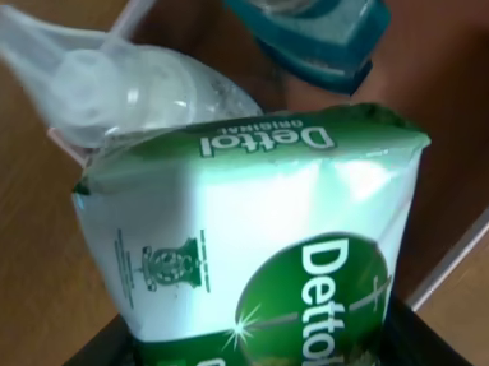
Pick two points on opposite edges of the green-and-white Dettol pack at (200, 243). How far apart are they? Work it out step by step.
Physical size ~ 4.7 cm
Endpoints: (90, 245), (400, 242)
Size in pixels = sqrt((400 - 90)**2 + (245 - 242)**2) = 310 px
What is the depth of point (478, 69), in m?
0.256
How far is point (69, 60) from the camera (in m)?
0.124
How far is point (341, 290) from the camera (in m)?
0.065
